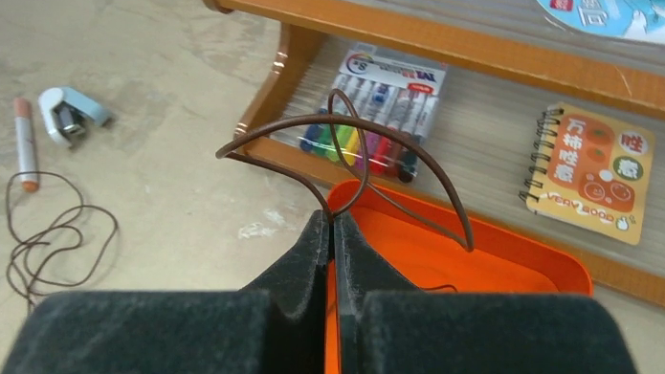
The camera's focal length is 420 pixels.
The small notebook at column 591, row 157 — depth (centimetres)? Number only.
32.6
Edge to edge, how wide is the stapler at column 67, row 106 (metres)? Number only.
0.048
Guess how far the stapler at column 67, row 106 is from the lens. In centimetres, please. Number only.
42.4
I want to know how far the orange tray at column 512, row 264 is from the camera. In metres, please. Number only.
0.322
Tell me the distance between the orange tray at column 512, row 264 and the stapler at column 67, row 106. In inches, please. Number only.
17.7
